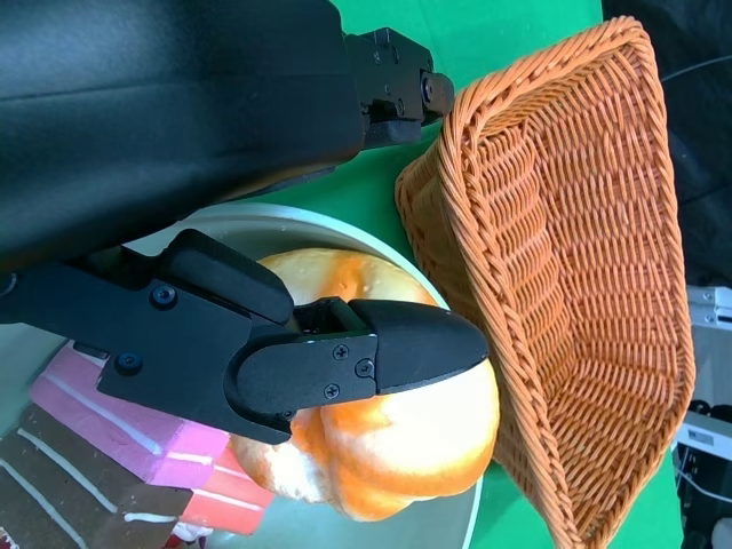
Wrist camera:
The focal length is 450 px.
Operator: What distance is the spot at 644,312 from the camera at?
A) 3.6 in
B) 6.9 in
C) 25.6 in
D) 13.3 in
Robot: D
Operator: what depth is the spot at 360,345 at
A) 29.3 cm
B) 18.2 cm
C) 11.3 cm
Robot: C
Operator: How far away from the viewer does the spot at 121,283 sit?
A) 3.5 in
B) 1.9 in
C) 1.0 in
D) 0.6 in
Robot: A
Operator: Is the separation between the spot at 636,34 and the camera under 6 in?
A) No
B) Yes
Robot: A
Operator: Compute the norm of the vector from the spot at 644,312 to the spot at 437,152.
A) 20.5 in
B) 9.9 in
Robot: B
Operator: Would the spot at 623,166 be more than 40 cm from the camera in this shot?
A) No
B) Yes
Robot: A
